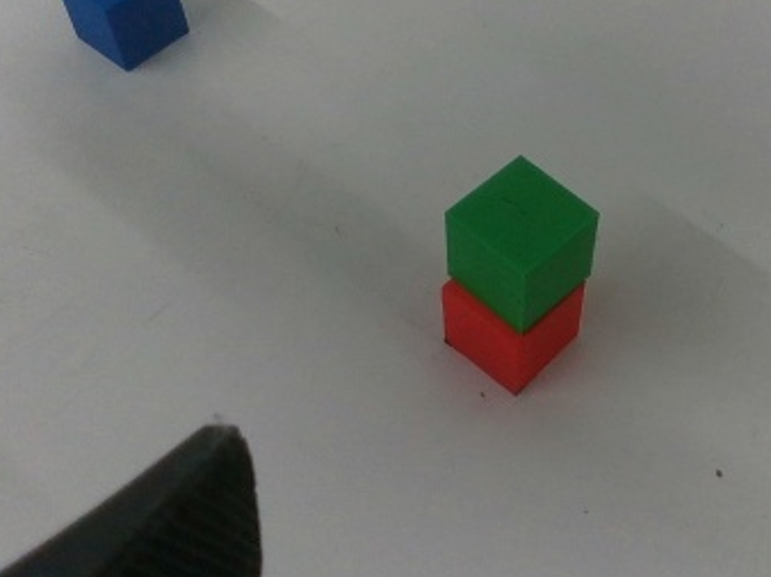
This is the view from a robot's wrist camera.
What's the horizontal offset of the green cube near (x=518, y=224) from the tool tip in this view in mm?
Answer: left by 5 mm
What's the distance from my viewpoint to the green cube near (x=518, y=224)?
(1) 265 mm (2) 154 mm (3) 454 mm
Answer: 3
